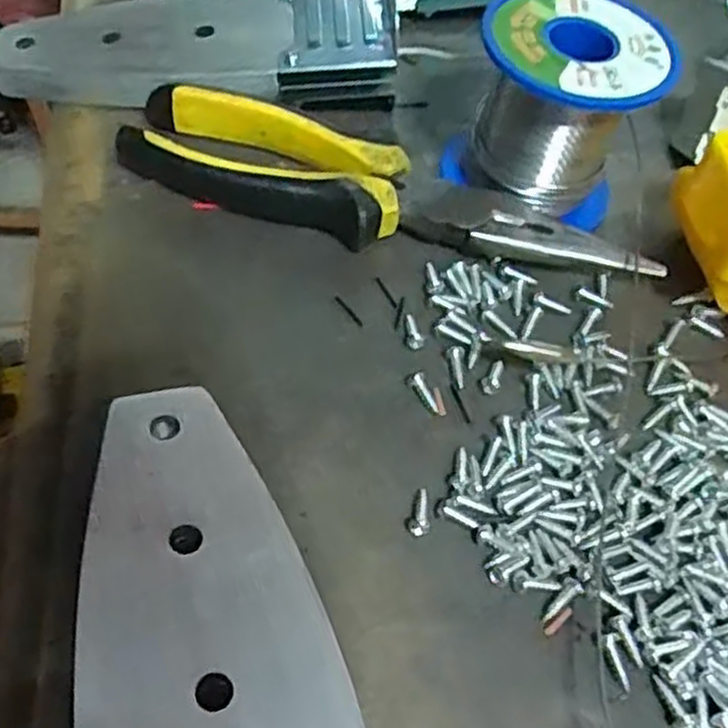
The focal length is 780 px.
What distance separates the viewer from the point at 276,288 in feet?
0.875

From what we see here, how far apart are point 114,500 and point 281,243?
118 millimetres

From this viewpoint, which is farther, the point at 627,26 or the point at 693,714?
the point at 627,26

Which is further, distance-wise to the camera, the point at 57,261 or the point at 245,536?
the point at 57,261

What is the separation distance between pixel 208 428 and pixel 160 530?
0.033 m

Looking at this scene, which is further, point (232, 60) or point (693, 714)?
point (232, 60)

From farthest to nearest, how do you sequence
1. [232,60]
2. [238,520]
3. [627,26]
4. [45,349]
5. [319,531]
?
[232,60]
[627,26]
[45,349]
[319,531]
[238,520]

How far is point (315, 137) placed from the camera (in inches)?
11.32

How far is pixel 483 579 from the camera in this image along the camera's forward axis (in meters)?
0.216

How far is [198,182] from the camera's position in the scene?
0.910 ft

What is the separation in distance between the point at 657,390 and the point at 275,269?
13.3 centimetres

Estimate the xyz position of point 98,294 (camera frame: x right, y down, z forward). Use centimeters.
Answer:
(-8.9, -2.3, 25.8)

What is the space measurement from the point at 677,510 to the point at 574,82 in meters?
0.136

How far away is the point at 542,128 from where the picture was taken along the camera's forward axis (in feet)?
0.908

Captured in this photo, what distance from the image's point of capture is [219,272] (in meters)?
0.270

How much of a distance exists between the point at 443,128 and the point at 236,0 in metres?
0.101

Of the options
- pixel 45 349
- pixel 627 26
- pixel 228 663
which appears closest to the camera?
pixel 228 663

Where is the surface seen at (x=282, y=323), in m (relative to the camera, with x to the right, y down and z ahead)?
(-0.027, -0.014, 0.260)

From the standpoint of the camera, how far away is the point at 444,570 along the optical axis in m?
0.216

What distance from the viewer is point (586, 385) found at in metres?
0.257

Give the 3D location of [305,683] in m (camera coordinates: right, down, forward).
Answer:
(-0.013, 0.071, 0.172)

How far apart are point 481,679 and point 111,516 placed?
0.103 metres

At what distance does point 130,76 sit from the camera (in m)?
0.304
